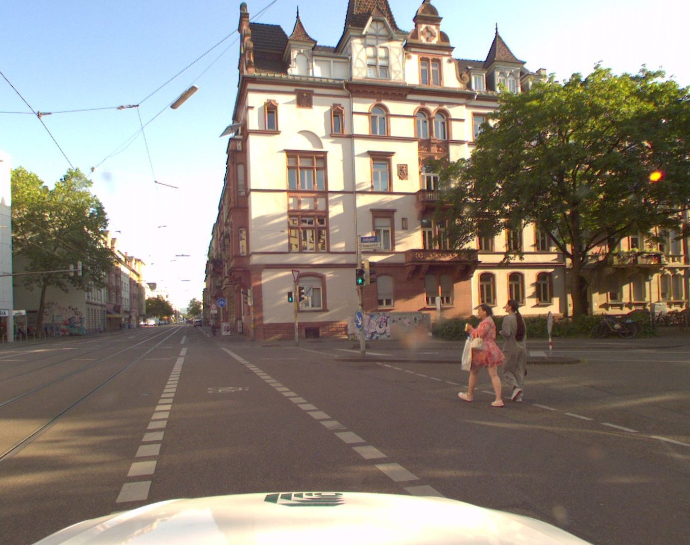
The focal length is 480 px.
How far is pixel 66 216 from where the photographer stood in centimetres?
5107

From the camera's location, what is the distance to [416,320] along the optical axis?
1127 inches

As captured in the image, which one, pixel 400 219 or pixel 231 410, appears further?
pixel 400 219

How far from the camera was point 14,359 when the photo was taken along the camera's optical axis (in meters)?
20.2

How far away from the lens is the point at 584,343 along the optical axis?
22276mm

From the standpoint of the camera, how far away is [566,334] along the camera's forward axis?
25.1 metres

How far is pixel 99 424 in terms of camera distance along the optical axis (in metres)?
6.61

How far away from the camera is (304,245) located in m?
36.9

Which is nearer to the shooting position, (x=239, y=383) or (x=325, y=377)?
(x=239, y=383)

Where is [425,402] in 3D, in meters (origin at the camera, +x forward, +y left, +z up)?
(8.33, -1.35, -2.22)

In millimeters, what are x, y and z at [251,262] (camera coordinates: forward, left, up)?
(31495, 6353, 659)

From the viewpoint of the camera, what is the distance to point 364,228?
3298cm

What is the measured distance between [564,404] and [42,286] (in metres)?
64.8

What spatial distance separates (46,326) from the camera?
56.6 m

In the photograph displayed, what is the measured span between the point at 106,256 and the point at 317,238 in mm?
33374

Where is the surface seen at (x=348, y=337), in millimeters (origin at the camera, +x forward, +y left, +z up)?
(28403, -50, -3868)

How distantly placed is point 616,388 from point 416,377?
156 inches

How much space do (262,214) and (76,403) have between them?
23.4m

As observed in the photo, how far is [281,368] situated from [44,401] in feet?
20.7

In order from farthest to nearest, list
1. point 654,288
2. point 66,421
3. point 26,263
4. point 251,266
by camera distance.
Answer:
point 26,263 → point 654,288 → point 251,266 → point 66,421

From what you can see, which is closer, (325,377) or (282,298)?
(325,377)

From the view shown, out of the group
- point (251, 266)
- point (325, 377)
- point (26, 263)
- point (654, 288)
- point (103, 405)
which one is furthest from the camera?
point (26, 263)

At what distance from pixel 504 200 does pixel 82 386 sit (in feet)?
65.5
